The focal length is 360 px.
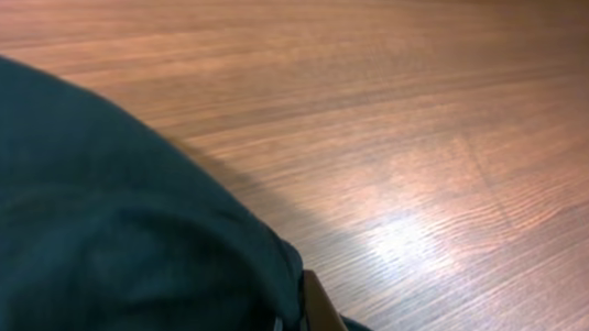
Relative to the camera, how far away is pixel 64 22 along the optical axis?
0.253 meters

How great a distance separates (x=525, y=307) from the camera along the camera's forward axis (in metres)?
0.275

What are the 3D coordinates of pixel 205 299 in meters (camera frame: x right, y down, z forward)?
(-0.050, 0.075, 0.199)

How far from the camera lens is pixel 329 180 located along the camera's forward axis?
267 mm

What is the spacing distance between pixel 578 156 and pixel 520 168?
94mm

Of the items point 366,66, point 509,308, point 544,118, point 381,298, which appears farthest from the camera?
point 544,118

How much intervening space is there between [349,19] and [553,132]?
0.819 feet

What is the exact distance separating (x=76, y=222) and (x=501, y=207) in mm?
322

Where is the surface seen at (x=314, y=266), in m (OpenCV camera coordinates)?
(0.013, 0.067, 0.236)

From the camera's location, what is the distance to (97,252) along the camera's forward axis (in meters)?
0.194

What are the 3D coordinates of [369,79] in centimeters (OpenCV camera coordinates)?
(6.8, -7.8, 32.4)

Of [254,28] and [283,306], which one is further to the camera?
[254,28]

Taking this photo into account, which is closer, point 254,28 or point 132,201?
point 132,201

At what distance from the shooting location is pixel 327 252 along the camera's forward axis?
0.797 feet

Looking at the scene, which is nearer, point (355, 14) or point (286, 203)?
point (286, 203)

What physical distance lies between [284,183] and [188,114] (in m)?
0.084

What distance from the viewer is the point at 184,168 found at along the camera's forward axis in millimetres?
227

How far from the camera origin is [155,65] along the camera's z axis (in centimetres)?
26.2

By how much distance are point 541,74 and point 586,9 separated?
0.227 m

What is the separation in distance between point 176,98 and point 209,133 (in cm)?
3.6

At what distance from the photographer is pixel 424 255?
26.6 centimetres

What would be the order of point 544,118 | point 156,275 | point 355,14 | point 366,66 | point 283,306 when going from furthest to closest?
1. point 544,118
2. point 355,14
3. point 366,66
4. point 156,275
5. point 283,306

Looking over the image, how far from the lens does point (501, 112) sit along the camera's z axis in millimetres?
364
